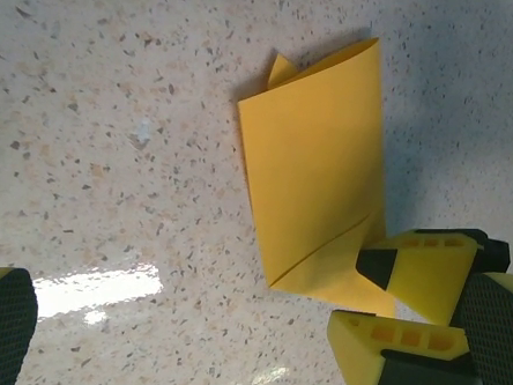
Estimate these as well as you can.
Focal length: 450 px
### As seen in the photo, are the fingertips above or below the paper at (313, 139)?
Below

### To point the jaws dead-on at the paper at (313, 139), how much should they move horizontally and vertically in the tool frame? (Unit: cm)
Right: 3.0cm; down: 3.0cm

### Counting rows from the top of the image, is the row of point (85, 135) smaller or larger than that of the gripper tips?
Smaller

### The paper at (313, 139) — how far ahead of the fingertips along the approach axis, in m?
About 0.121m

